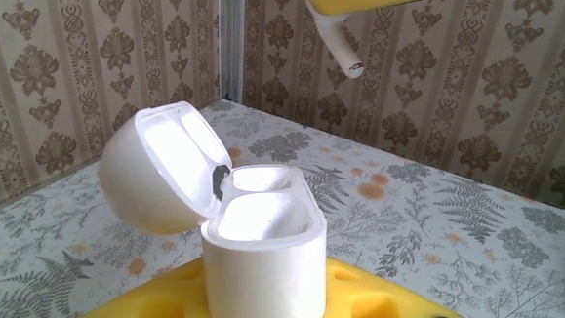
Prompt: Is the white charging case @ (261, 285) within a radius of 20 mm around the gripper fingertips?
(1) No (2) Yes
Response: 1

